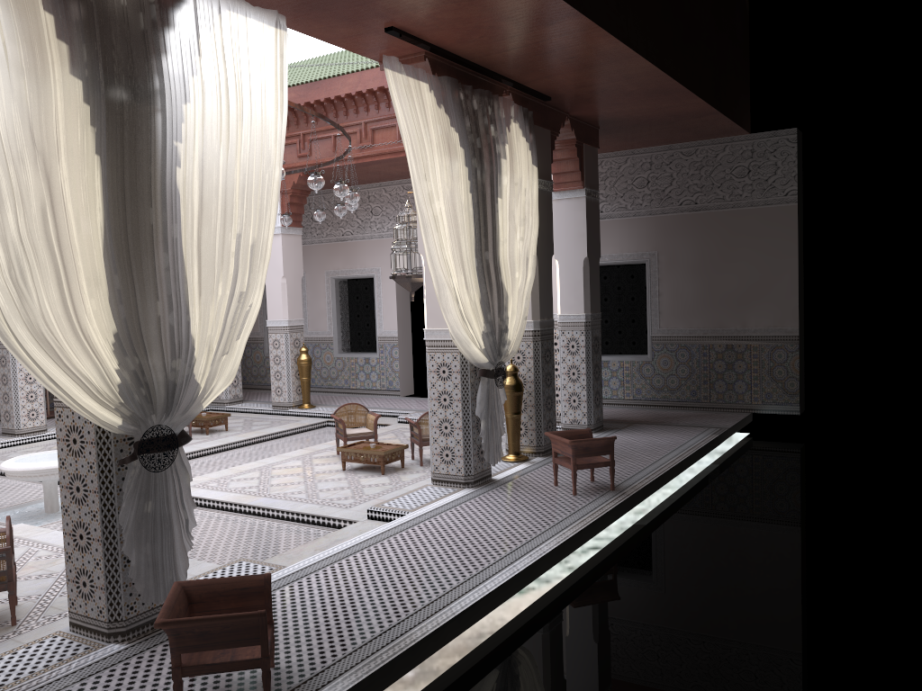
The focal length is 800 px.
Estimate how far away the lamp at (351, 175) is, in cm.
422.6
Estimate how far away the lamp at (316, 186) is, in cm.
509.4
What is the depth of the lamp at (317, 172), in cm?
361.5
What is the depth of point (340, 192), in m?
4.791
